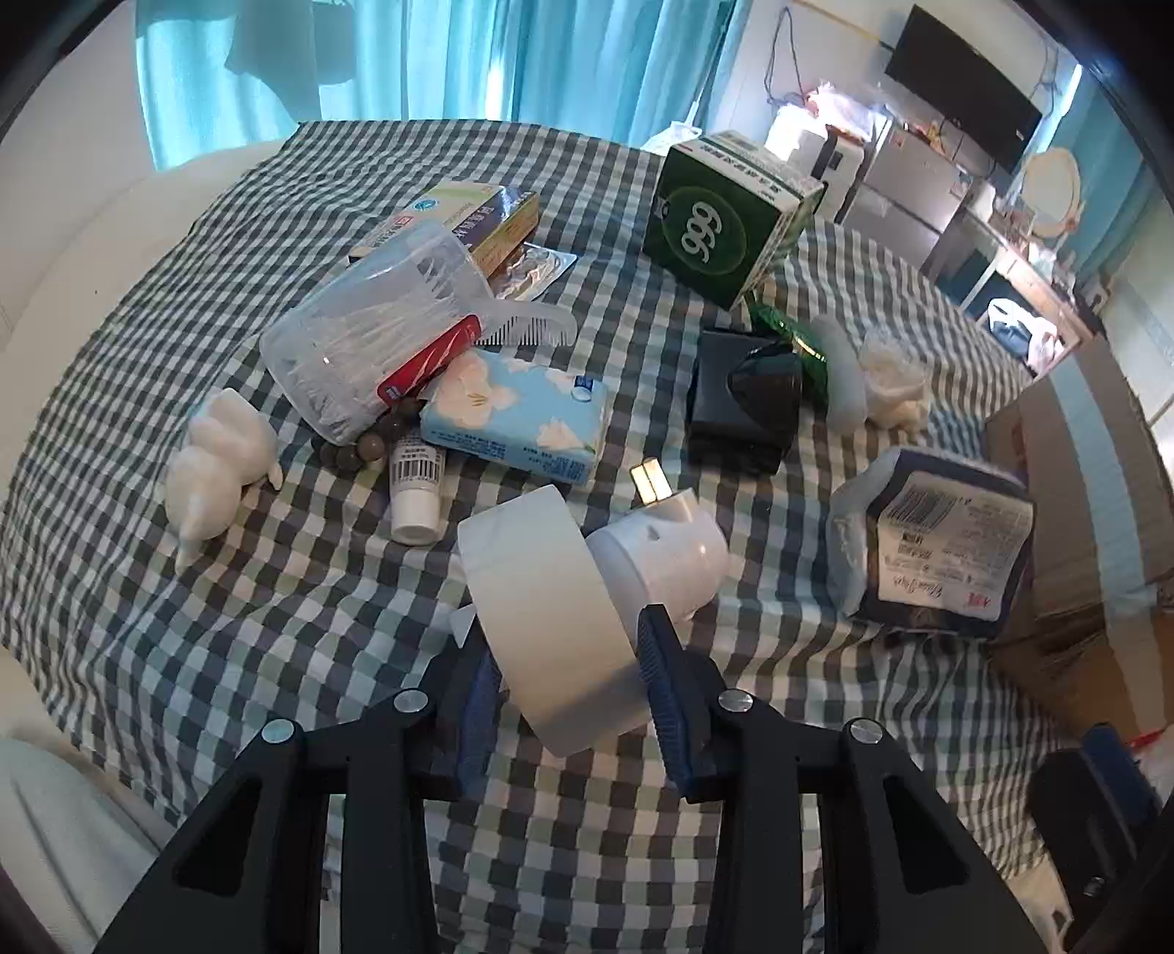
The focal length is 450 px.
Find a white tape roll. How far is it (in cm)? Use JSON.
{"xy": [548, 617], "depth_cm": 10.1}
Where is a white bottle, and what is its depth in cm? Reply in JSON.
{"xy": [417, 465], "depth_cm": 17.9}
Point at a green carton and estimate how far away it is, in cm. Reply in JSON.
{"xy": [731, 207], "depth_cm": 19.9}
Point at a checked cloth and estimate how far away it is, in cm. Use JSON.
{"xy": [303, 617], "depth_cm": 15.0}
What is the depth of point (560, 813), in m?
0.134
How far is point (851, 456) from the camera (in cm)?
21.8
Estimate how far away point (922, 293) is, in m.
0.298
